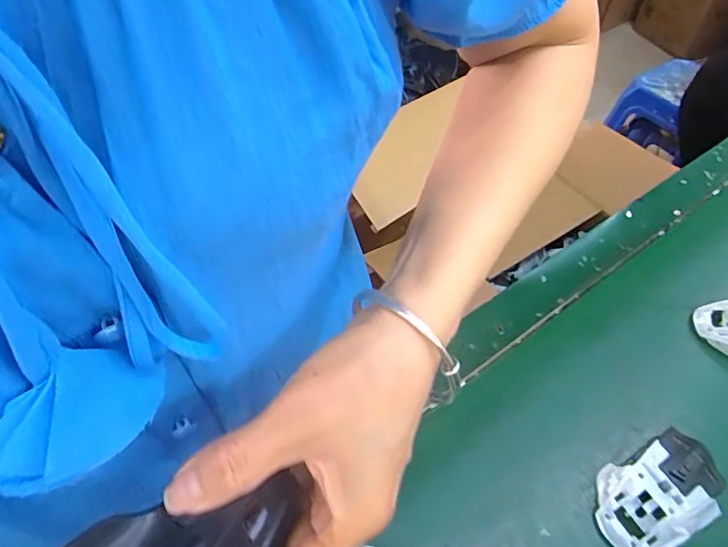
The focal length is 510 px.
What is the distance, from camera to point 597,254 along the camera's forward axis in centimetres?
56.8

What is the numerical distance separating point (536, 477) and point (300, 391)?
0.31 m

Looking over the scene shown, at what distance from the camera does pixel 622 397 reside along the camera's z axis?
0.47 meters

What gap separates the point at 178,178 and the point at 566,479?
0.41 meters

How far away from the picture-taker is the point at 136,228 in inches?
5.63

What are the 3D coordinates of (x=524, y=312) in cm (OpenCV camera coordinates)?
(16.5, 3.8, 52.3)

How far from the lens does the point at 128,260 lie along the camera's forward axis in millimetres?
148

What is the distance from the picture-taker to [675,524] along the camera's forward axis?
0.39 m

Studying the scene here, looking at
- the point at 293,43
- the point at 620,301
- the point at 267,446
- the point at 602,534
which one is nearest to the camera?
the point at 293,43

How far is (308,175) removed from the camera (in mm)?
155

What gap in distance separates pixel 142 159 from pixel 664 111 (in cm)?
150.3

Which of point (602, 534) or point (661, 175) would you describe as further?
point (661, 175)

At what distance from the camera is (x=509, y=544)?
1.320 ft

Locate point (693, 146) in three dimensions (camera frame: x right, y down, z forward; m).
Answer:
(0.816, -0.318, 1.218)

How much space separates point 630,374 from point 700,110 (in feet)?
3.57

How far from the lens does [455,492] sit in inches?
16.72

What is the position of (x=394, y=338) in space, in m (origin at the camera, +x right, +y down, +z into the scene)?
(0.012, 0.025, 0.204)

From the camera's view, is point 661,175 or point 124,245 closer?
point 124,245

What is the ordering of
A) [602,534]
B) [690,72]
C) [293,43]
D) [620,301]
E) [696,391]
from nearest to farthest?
[293,43]
[602,534]
[696,391]
[620,301]
[690,72]

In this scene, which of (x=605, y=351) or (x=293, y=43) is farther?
(x=605, y=351)

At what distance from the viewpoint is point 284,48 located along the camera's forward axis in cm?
13.5

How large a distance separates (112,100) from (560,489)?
431 mm

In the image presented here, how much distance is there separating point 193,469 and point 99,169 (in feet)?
0.37
